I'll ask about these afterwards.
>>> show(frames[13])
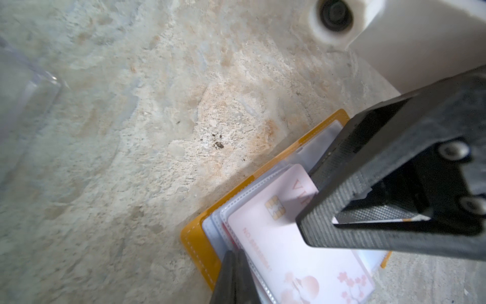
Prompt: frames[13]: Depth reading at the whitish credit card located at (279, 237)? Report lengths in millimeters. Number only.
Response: 95

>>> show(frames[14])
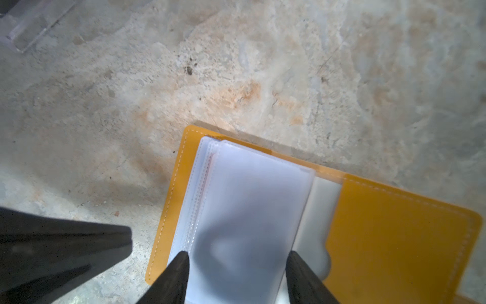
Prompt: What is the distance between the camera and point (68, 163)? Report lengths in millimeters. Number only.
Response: 129

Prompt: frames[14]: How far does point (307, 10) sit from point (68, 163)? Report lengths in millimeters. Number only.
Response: 195

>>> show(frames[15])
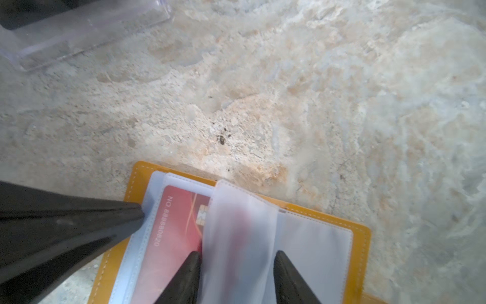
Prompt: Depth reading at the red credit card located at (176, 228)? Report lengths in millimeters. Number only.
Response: 105

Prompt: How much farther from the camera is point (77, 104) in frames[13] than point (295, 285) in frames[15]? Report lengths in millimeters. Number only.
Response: 27

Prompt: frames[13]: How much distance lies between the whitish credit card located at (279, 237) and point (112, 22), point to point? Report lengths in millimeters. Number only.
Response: 161

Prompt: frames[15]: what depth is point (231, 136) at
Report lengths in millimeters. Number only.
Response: 119

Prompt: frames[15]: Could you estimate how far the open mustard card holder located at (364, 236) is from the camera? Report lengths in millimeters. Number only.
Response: 118

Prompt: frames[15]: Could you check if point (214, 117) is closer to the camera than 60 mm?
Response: no

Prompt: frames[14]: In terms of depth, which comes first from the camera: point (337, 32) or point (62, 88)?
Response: point (337, 32)

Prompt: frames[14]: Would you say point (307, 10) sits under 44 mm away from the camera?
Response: no

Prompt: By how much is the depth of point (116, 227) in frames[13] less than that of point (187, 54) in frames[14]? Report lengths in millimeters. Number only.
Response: 29

